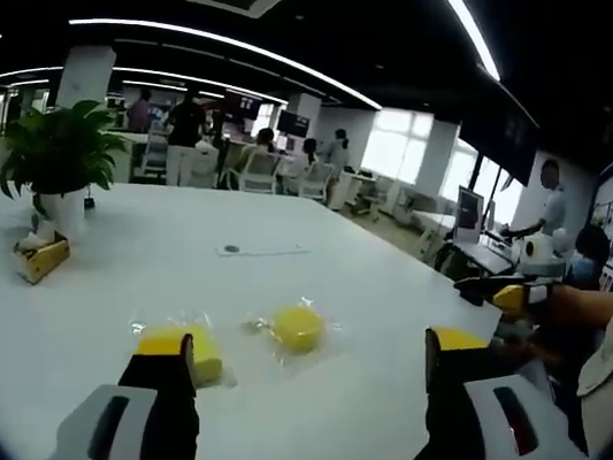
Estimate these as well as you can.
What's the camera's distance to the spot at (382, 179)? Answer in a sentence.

The camera is separated from the spot at (382, 179) by 5.073 m.

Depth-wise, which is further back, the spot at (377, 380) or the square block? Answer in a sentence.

Ranking the spot at (377, 380) and the square block by depth, the farther comes out as the spot at (377, 380).

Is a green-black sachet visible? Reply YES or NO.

NO

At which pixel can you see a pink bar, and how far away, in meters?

This image doesn't seem to have a pink bar in it.

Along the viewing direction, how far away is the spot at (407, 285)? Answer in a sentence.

From the lens, the spot at (407, 285) is about 0.685 m away.

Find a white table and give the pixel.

(316, 395)

